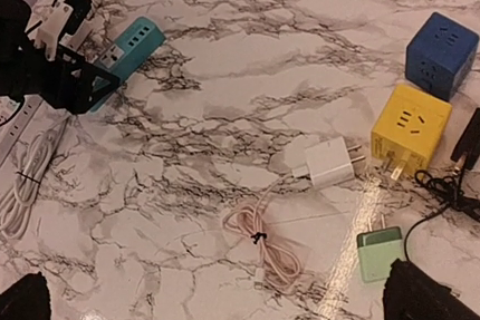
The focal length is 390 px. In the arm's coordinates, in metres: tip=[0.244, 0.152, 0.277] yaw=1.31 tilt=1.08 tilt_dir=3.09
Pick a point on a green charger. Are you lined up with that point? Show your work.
Green charger: pixel (376, 254)
Spot straight below the gripper: (317, 316)
Gap right in the image ≈ 0.058 m
Gap up in the image ≈ 0.046 m
Image right, in the arm's axes = (cos(yaw), sin(yaw)) = (cos(1.31), sin(1.31)) = (0.258, 0.966)
Image up, in the arm's axes = (-sin(yaw), cos(yaw)) = (-0.966, 0.258)
Move = gap right * image right + gap up * image up = 0.058 * (0.258, 0.966) + 0.046 * (-0.966, 0.258) = (-0.029, 0.068) m
Goal = tip + move = (0.244, 0.152) + (-0.029, 0.068) = (0.215, 0.220) m
Distance to move = sqrt((-0.029)^2 + 0.068^2) = 0.074 m
Lined up (within 0.02 m)? 0.074 >= 0.02, so no
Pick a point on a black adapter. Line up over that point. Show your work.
Black adapter: pixel (473, 138)
Spot straight below the gripper: (317, 316)
Gap right in the image ≈ 0.170 m
Gap up in the image ≈ 0.127 m
Image right, in the arm's axes = (cos(yaw), sin(yaw)) = (cos(1.31), sin(1.31)) = (0.258, 0.966)
Image up, in the arm's axes = (-sin(yaw), cos(yaw)) = (-0.966, 0.258)
Move = gap right * image right + gap up * image up = 0.170 * (0.258, 0.966) + 0.127 * (-0.966, 0.258) = (-0.079, 0.197) m
Goal = tip + move = (0.244, 0.152) + (-0.079, 0.197) = (0.165, 0.349) m
Distance to move = sqrt((-0.079)^2 + 0.197^2) = 0.212 m
Lined up to begin with (within 0.02 m)? 0.212 >= 0.02, so no
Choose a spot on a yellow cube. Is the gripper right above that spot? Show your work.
Yellow cube: pixel (411, 124)
Spot straight below the gripper: (317, 316)
Gap right in the image ≈ 0.108 m
Gap up in the image ≈ 0.146 m
Image right, in the arm's axes = (cos(yaw), sin(yaw)) = (cos(1.31), sin(1.31)) = (0.258, 0.966)
Image up, in the arm's axes = (-sin(yaw), cos(yaw)) = (-0.966, 0.258)
Move = gap right * image right + gap up * image up = 0.108 * (0.258, 0.966) + 0.146 * (-0.966, 0.258) = (-0.113, 0.142) m
Goal = tip + move = (0.244, 0.152) + (-0.113, 0.142) = (0.131, 0.294) m
Distance to move = sqrt((-0.113)^2 + 0.142^2) = 0.181 m
Lined up (within 0.02 m)? 0.181 >= 0.02, so no
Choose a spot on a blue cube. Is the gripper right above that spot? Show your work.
Blue cube: pixel (442, 55)
Spot straight below the gripper: (317, 316)
Gap right in the image ≈ 0.162 m
Gap up in the image ≈ 0.210 m
Image right, in the arm's axes = (cos(yaw), sin(yaw)) = (cos(1.31), sin(1.31)) = (0.258, 0.966)
Image up, in the arm's axes = (-sin(yaw), cos(yaw)) = (-0.966, 0.258)
Move = gap right * image right + gap up * image up = 0.162 * (0.258, 0.966) + 0.210 * (-0.966, 0.258) = (-0.161, 0.211) m
Goal = tip + move = (0.244, 0.152) + (-0.161, 0.211) = (0.083, 0.363) m
Distance to move = sqrt((-0.161)^2 + 0.211^2) = 0.265 m
Lined up (within 0.02 m)? 0.265 >= 0.02, so no
